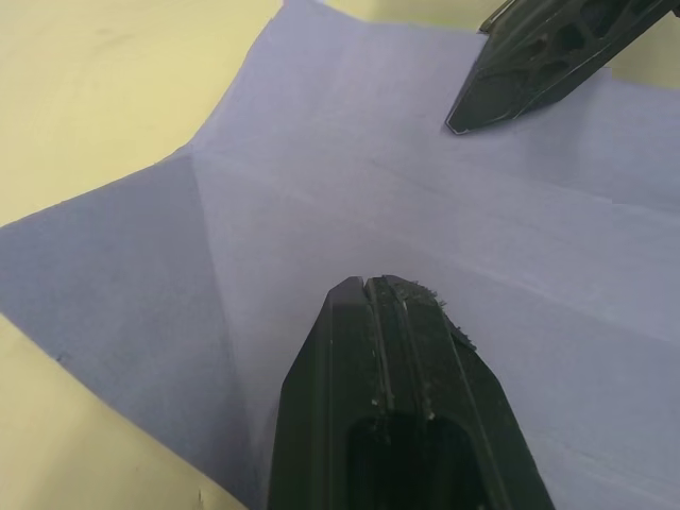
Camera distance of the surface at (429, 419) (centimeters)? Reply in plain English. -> Measured from the camera, the surface at (429, 419) is 5.5 centimeters away.
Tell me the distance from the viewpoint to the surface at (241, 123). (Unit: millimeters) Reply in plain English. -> The surface at (241, 123) sits 127 millimeters from the camera.
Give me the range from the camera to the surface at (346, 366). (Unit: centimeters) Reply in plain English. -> The surface at (346, 366) is at a depth of 6.0 centimeters.
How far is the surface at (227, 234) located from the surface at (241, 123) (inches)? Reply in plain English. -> The real-world distance between the surface at (227, 234) and the surface at (241, 123) is approximately 1.6 inches.
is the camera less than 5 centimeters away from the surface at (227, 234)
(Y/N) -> N
